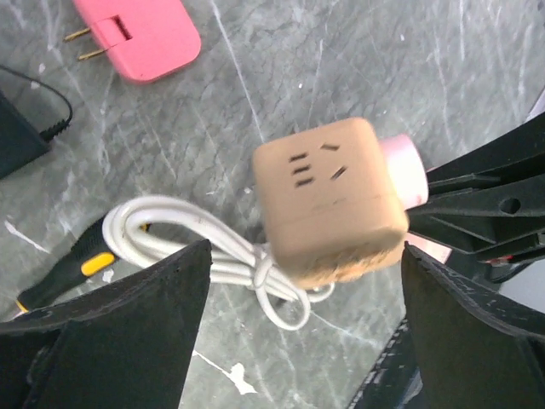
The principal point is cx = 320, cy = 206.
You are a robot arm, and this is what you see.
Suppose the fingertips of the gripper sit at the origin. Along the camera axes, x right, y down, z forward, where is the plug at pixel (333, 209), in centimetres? (1.1, -1.6, -0.4)
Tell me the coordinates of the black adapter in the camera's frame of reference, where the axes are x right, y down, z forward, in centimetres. (-16.2, -3.3, 18.5)
